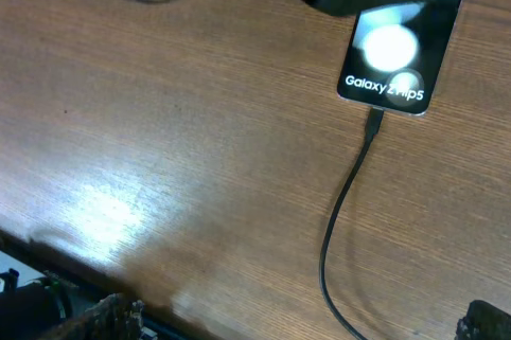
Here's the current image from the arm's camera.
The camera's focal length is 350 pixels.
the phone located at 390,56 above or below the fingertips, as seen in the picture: Above.
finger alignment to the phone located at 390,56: Right 65 mm; up 55 mm.
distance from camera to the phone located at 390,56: 258 mm.
